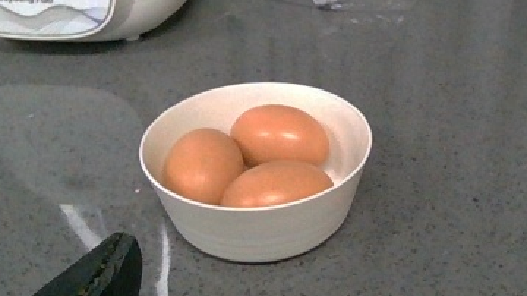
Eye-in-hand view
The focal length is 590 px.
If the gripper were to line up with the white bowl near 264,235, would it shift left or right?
Left!
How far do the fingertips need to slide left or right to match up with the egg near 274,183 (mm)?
Probably 29mm to the left.
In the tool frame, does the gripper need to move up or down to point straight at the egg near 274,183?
Move down.
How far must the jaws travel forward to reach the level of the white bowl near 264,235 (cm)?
Estimated 12.6cm.
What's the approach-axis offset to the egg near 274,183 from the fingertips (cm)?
About 14.4cm.
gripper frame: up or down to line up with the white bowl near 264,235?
Move down.
